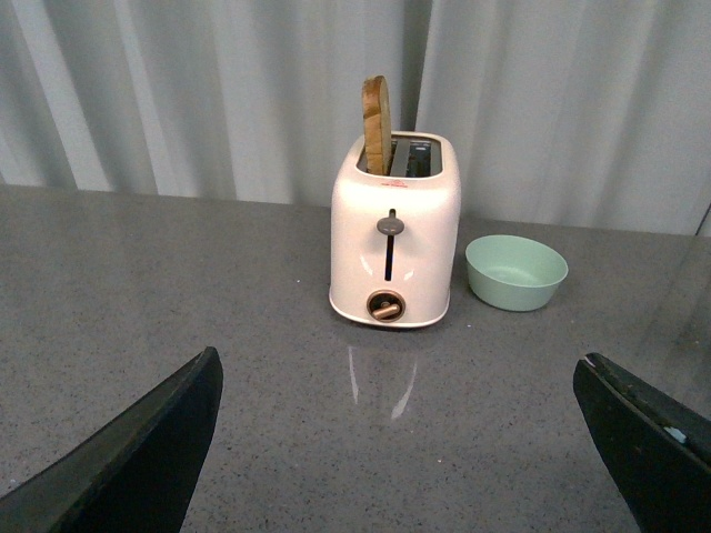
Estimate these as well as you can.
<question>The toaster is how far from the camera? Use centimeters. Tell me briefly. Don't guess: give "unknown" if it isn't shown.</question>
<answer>Its depth is about 41.1 cm.</answer>
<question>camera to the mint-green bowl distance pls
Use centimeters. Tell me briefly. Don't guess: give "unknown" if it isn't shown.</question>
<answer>Maybe 58.9 cm.</answer>
